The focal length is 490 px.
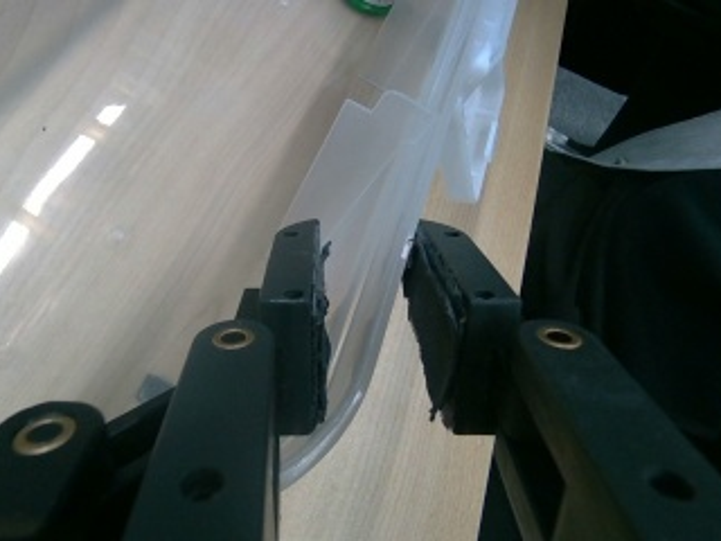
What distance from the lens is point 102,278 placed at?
16.8cm

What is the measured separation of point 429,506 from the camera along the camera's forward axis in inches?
7.21

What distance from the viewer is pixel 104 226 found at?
0.18m

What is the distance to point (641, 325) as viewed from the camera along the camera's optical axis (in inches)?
10.27

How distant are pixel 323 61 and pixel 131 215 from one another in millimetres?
131

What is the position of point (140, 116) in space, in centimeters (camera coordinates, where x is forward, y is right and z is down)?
(19.9, -9.2, -6.5)

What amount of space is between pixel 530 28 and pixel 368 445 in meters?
0.30

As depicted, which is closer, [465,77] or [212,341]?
[212,341]

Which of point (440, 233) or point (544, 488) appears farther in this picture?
point (440, 233)

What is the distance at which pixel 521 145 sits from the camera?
11.28 inches

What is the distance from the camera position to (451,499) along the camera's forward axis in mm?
188

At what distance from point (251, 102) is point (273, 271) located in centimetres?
16.1

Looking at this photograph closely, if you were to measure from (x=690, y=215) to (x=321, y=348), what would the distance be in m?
0.28

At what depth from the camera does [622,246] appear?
0.30m

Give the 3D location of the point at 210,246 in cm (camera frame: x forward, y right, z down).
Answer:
(18.9, -5.9, -0.9)

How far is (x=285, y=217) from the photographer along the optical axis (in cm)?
20.7

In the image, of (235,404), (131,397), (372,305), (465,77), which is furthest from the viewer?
(131,397)
